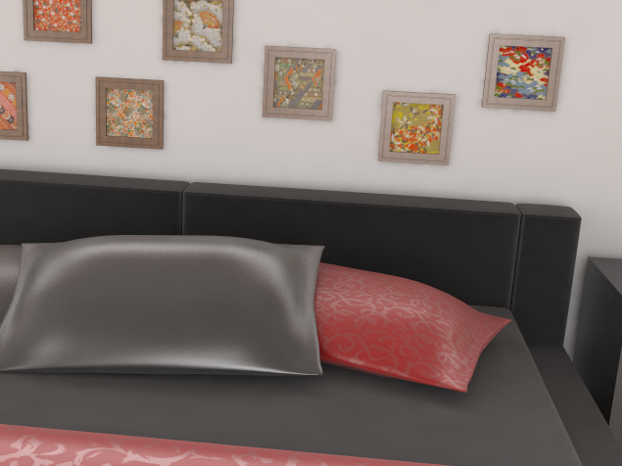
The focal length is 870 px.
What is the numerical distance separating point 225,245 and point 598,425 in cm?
94

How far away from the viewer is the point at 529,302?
2.40m

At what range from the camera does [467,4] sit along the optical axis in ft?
7.84

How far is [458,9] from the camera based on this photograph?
7.85ft

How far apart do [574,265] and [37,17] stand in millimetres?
1654

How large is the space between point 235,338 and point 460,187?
3.25 ft

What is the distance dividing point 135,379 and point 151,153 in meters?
0.94

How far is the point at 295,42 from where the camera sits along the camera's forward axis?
2.44 m

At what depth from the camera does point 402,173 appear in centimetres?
252

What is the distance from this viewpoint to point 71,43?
2.48m

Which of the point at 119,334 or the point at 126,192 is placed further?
the point at 126,192

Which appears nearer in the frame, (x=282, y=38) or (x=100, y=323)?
(x=100, y=323)

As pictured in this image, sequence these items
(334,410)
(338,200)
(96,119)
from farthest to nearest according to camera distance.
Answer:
(96,119)
(338,200)
(334,410)

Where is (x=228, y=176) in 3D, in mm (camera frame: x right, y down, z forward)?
(-243, -166, 2551)

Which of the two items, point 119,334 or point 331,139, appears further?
point 331,139

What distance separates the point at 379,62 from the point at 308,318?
2.88 feet

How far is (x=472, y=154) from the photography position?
249 centimetres

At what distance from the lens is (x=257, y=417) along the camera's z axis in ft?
5.46

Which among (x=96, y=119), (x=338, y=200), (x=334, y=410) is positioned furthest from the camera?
(x=96, y=119)

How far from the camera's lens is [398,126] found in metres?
2.48

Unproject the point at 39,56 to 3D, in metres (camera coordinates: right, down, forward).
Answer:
(-0.79, -0.51, 2.50)

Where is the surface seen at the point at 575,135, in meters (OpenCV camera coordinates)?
(0.73, -0.27, 2.46)

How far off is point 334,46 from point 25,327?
1.16m
